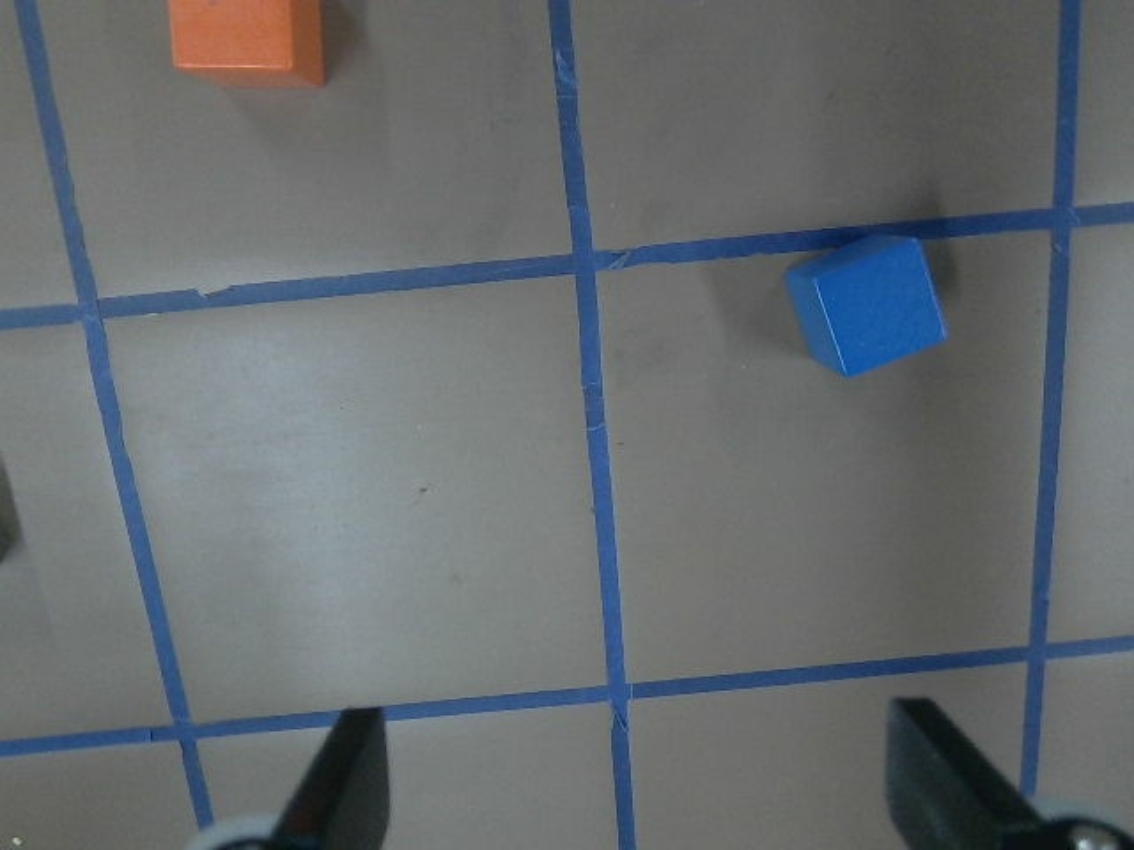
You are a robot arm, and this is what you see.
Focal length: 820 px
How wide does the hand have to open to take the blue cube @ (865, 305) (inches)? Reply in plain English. The blue cube @ (865, 305) has a width of 2.5 inches.
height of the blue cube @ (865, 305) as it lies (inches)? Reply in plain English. As it sits, the blue cube @ (865, 305) is 2.1 inches tall.
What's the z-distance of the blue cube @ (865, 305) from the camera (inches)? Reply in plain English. The estimated depth of the blue cube @ (865, 305) from the camera is 14.4 inches.
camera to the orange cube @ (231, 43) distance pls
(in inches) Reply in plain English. The estimated depth of the orange cube @ (231, 43) from the camera is 13.3 inches.
